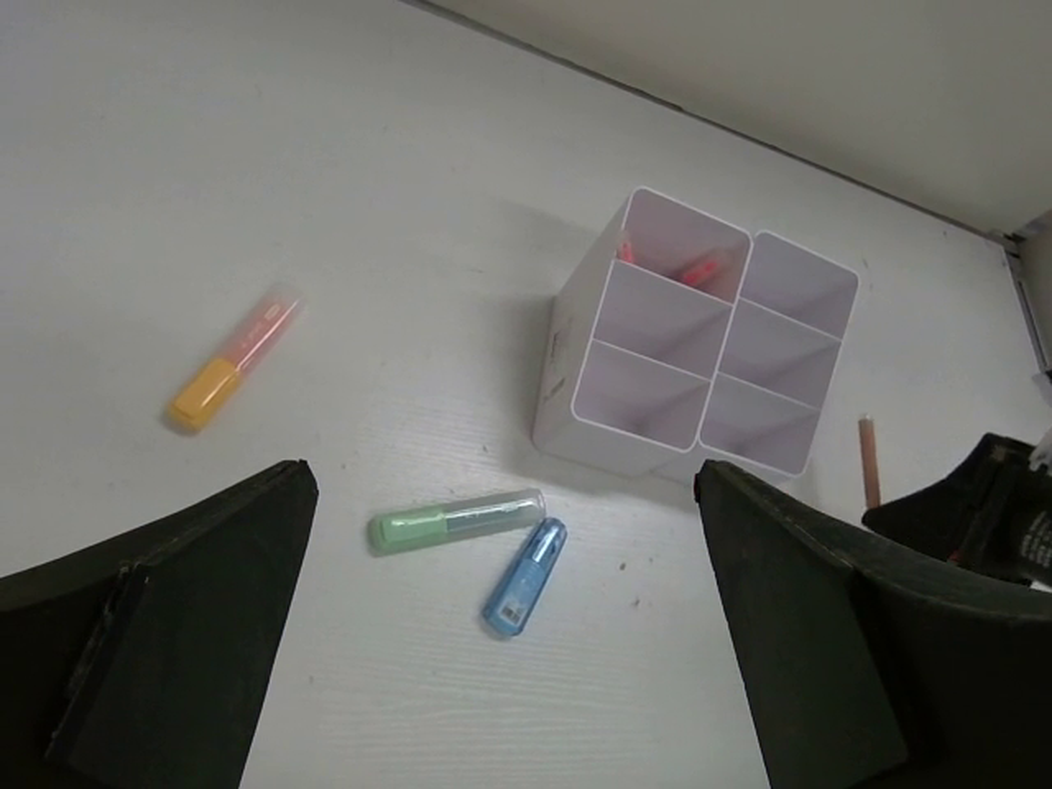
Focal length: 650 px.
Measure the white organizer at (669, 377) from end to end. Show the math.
Actual size ≈ 21.3 cm
Endpoints: (554, 307), (828, 389)
Size in pixels = √((828 - 554)² + (389 - 307)²) = 286 px
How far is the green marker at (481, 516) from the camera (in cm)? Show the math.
Actual size ≈ 11.8 cm
Endpoints: (371, 536), (544, 505)
Size in pixels = √((544 - 371)² + (536 - 505)²) = 176 px
Depth = focal length × actual size / size in pixels = 650 × 11.8 / 176 = 43.6 cm
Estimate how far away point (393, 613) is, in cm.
39.3
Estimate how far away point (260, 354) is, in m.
0.417
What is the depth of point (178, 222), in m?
0.433
